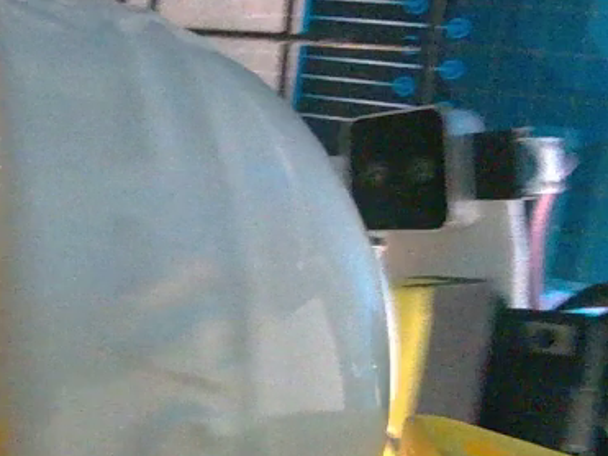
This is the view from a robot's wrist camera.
The camera sees pixel column 405, row 373 at a depth of 149 millimeters.
Pixel column 464, row 366 lies at roughly 170 millimeters from the camera.
The straight-line distance between pixel column 405, row 373 and pixel column 171, row 402 is 90 millimeters.
Of pixel column 521, row 307 and pixel column 245, row 0, the one with the larger depth is pixel column 245, row 0.
Of pixel column 171, row 402 and pixel column 428, row 12, the lower depth value goes to pixel column 171, row 402.
